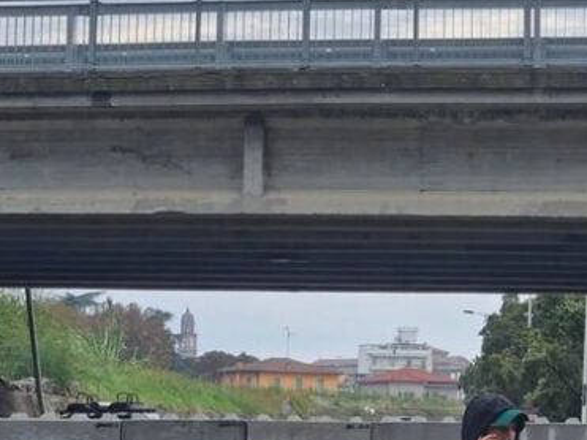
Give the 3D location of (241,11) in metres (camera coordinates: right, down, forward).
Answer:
(-0.63, -2.52, 21.47)

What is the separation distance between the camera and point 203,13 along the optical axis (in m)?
21.5

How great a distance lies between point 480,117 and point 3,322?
3322 cm

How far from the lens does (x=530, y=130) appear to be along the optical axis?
21.2m

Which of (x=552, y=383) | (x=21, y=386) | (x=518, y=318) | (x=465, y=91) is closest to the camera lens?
(x=465, y=91)

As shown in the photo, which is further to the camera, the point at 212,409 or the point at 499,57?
the point at 212,409

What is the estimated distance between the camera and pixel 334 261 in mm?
26914

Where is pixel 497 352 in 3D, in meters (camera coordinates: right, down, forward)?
(7.85, 5.09, 68.70)

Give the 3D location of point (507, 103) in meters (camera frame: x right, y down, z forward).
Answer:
(2.46, -1.34, 20.60)

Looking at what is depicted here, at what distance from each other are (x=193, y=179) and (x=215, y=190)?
0.31m

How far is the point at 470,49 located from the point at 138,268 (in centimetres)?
886

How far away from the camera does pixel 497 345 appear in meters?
70.0

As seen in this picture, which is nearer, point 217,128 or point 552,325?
point 217,128

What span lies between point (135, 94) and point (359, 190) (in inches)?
115

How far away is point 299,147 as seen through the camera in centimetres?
2142

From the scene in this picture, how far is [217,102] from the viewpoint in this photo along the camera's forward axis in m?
20.9

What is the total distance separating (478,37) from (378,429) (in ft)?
16.3

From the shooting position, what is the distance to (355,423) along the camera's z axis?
19319 mm

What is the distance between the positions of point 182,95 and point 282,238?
3.63 m

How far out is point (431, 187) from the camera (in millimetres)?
21204

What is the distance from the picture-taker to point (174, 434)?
19531 millimetres

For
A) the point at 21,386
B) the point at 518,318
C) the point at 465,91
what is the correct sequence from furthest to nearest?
the point at 518,318, the point at 21,386, the point at 465,91
